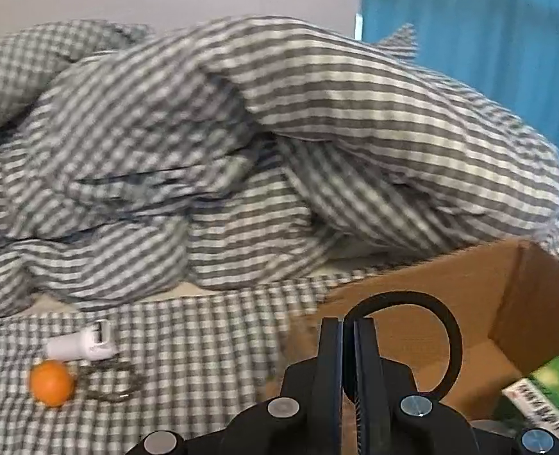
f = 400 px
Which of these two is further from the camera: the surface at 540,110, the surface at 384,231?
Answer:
When the surface at 540,110 and the surface at 384,231 are compared by camera distance, the farther is the surface at 540,110.
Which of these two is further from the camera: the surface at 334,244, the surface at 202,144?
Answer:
When the surface at 334,244 and the surface at 202,144 are compared by camera distance, the farther is the surface at 334,244.
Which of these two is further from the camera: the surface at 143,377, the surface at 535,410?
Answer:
When the surface at 143,377 and the surface at 535,410 are compared by camera distance, the farther is the surface at 143,377.
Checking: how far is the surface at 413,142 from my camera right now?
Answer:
Seen from the camera, the surface at 413,142 lies at a depth of 0.351m.
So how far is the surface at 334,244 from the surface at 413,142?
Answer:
The vector from the surface at 334,244 to the surface at 413,142 has a length of 0.213m.
